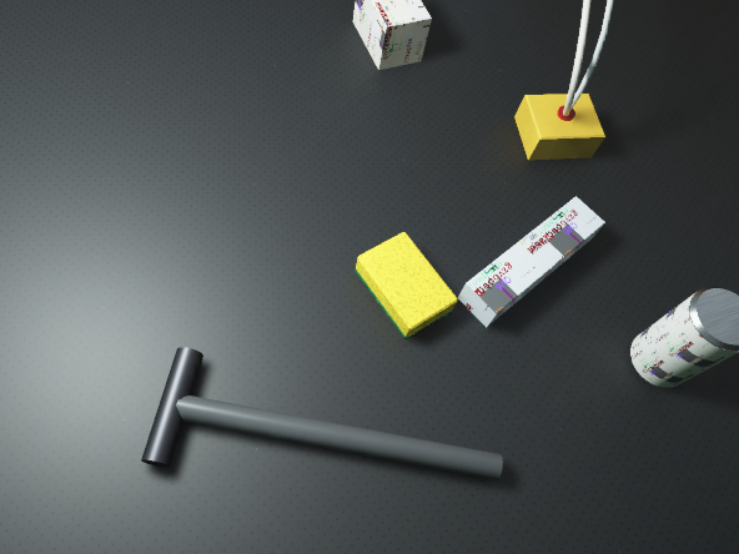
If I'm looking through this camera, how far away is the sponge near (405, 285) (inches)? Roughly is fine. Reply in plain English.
It's about 26 in away.
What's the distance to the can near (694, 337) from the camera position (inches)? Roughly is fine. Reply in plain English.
Close to 23 in.
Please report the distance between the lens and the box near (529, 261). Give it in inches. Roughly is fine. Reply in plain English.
Depth: 27 in.
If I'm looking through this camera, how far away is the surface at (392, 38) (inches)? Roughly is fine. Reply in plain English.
Around 31 in.
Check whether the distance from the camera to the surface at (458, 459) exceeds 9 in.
yes
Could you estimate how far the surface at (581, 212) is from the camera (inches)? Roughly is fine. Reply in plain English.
Estimated at 29 in.
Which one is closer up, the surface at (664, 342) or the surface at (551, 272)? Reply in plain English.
The surface at (664, 342) is the nearer one.
